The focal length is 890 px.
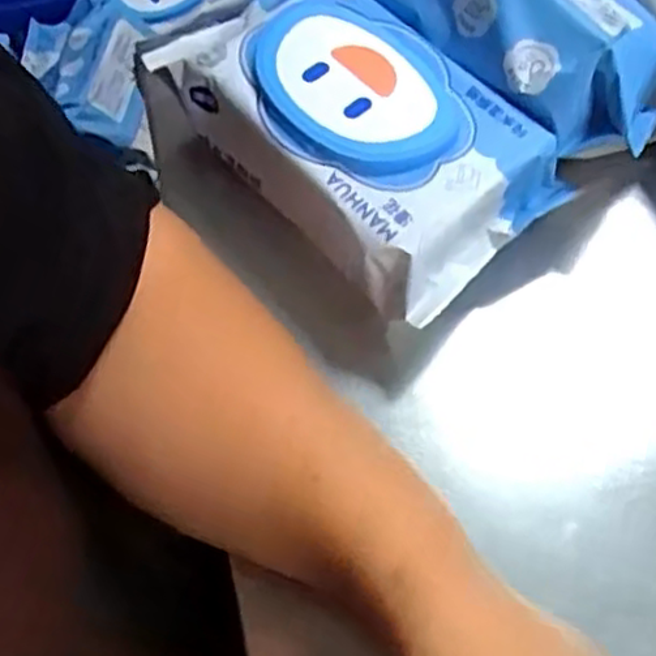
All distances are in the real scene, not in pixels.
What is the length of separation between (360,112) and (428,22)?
0.227 feet

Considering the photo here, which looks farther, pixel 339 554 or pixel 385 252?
pixel 385 252

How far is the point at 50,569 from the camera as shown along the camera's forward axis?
1.024 feet

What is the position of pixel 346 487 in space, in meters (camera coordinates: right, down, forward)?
(0.007, 0.054, 0.314)

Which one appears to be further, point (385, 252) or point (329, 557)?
point (385, 252)

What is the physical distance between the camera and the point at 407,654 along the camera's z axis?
0.969 ft

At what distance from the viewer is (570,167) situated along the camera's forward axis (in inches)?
17.74

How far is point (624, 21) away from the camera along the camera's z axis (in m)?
0.393

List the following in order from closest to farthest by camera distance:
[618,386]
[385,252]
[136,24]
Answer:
[385,252] → [618,386] → [136,24]

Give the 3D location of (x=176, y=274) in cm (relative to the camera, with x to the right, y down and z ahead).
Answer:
(-6.0, -2.2, 35.6)

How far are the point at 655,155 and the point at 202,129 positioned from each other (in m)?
0.248

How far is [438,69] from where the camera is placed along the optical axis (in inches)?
15.88

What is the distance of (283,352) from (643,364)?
9.15 inches

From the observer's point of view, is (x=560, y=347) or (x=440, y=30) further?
(x=560, y=347)

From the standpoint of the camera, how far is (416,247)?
0.375 metres

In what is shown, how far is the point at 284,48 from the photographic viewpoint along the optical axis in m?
0.403

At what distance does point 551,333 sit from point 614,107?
0.146 m

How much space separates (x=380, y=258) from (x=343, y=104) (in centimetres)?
7.4

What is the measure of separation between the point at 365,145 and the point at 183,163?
158 mm

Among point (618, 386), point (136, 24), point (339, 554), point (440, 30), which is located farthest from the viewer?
point (136, 24)

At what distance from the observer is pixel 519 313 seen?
1.628ft

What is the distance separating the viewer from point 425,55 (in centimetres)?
41.1

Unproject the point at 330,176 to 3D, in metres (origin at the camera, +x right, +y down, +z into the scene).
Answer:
(0.001, -0.067, 0.387)
